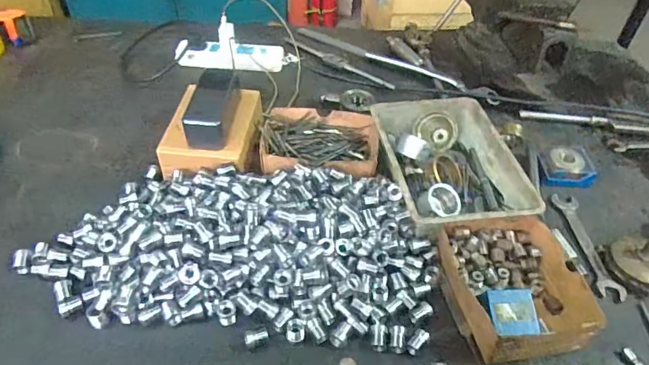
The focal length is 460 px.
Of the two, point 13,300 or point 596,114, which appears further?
point 596,114

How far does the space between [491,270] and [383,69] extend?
0.498 m

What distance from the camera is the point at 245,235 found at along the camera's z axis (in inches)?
20.92

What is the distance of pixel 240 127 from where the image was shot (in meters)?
0.676

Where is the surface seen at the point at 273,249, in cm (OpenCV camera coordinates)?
(-5.9, 7.7, 52.9)

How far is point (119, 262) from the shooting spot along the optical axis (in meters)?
0.528

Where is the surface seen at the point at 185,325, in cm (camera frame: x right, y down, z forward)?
(-15.2, 15.6, 50.4)

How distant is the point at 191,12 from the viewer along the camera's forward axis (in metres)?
2.212

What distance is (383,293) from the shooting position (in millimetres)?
538

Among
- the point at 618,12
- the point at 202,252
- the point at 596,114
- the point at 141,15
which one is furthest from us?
the point at 141,15

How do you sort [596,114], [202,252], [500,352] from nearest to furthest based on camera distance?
[500,352] → [202,252] → [596,114]

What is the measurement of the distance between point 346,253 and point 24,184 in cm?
46.9

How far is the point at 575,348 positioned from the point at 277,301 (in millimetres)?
329

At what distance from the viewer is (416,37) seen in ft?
3.272

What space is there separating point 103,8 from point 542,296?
7.348 ft

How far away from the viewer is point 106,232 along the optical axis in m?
0.552

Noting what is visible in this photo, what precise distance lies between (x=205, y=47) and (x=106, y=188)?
36.8 cm

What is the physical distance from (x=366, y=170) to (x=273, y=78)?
13.08 inches

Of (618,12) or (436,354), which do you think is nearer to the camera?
(436,354)

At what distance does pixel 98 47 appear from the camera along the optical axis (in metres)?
0.928

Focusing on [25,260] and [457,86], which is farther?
[457,86]

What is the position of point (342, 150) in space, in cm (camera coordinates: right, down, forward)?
(2.7, -5.0, 70.7)

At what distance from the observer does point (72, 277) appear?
1.762 feet
